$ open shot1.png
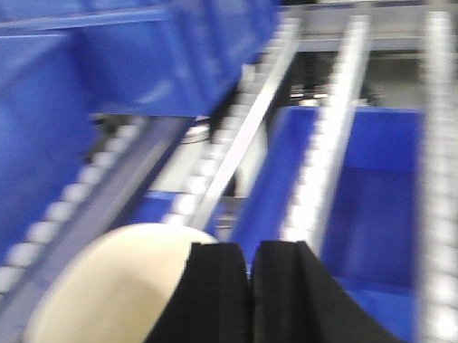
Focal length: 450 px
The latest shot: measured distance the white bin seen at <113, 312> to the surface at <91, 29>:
38.3cm
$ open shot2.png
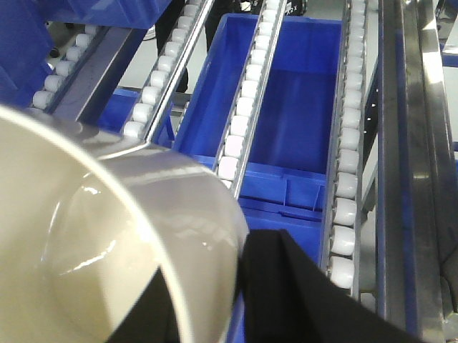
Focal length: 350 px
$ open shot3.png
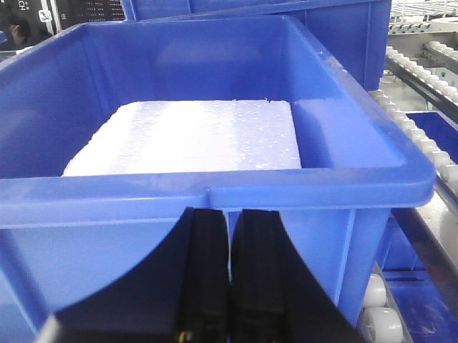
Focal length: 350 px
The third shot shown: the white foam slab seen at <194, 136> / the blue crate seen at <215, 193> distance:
25.6cm
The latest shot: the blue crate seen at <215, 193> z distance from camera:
16.3cm
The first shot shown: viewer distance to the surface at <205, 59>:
63.4cm
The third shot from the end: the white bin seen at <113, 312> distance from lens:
40.7cm
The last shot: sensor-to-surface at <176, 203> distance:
16.1cm
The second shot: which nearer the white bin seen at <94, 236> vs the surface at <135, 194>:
The surface at <135, 194>
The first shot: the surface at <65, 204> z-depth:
59.0cm
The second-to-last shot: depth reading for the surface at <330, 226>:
40.5cm
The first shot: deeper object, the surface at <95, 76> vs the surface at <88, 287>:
The surface at <95, 76>
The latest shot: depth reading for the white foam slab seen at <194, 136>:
41.5cm
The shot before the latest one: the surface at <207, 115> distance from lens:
89.2cm
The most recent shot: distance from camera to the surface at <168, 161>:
36.8cm
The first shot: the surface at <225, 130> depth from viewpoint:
69.3cm
